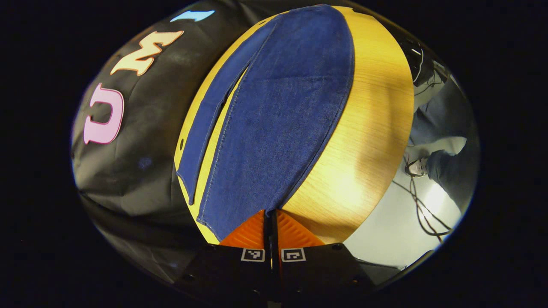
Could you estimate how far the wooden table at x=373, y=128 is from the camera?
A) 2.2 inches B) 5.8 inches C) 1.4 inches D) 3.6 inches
D
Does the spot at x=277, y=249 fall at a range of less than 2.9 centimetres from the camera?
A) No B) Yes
A
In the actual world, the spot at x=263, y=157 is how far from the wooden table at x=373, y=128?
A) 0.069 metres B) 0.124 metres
B
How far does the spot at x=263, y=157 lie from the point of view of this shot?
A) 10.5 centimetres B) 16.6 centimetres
B
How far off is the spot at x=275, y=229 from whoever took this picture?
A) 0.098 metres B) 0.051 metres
A
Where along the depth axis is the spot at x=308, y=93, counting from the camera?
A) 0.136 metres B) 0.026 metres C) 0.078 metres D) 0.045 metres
A
